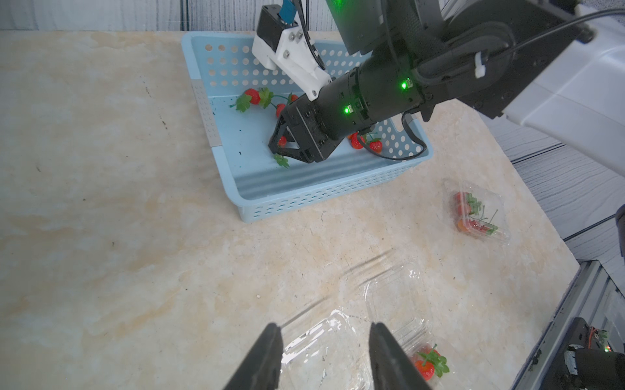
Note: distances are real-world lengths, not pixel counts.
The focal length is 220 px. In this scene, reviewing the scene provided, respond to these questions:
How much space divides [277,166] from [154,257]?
6.94 inches

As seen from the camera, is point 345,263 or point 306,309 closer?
point 306,309

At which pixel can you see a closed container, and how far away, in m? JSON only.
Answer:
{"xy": [478, 213], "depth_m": 0.400}

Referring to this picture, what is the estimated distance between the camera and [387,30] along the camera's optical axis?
6.00 inches

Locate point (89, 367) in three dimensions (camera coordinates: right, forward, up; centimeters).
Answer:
(-20.2, 19.2, -13.6)

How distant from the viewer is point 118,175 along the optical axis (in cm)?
24.8

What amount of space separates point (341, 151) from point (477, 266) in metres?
0.311

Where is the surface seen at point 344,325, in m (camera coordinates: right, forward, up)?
(0.034, 0.277, -0.146)

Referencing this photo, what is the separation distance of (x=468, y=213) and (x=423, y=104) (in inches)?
11.59

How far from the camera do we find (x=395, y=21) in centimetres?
15.8

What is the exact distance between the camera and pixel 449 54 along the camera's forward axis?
0.140 metres

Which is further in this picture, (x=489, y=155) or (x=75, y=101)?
(x=489, y=155)

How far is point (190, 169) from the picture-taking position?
0.277 meters

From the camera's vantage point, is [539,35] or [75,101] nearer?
[539,35]

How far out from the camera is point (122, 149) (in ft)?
0.848

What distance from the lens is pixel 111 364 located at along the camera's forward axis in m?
0.197

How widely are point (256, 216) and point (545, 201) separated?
74.6 cm

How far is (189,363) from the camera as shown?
21.5 centimetres
